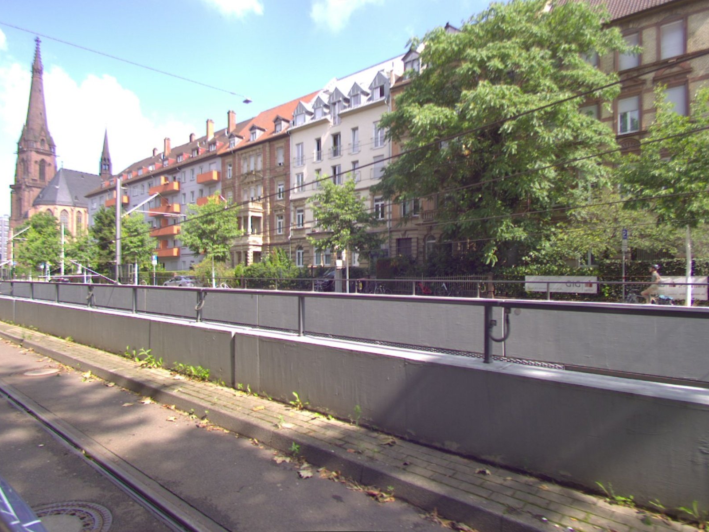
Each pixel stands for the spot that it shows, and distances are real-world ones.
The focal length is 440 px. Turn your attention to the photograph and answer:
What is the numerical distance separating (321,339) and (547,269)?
13.9 meters

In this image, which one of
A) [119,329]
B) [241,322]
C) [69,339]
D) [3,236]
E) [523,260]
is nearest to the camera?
[119,329]

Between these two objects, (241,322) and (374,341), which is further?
(241,322)

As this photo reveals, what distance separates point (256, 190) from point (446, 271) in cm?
2813

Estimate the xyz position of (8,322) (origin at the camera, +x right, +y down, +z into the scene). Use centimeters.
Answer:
(-919, 146, 1158)

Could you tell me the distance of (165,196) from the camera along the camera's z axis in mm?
61521

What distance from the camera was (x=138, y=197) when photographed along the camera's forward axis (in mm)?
67364

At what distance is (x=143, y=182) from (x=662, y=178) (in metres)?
66.3

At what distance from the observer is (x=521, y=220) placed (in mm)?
24064

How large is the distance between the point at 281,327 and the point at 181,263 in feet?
154

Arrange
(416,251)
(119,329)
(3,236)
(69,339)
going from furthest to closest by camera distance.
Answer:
(3,236) → (416,251) → (69,339) → (119,329)

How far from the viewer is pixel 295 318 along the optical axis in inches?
630

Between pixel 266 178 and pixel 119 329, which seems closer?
pixel 119 329

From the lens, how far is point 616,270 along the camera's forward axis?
2111 cm

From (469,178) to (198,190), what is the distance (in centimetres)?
3997

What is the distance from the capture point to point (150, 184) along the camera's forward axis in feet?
213

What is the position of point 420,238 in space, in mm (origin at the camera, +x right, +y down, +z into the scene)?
(4737, -1913, 32029)

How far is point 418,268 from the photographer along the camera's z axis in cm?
2933

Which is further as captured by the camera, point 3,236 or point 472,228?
point 3,236

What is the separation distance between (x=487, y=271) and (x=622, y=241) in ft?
22.3

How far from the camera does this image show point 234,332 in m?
18.5

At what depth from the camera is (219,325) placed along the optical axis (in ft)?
63.1

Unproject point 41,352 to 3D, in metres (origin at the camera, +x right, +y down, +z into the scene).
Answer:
(-5.63, 1.52, 7.86)
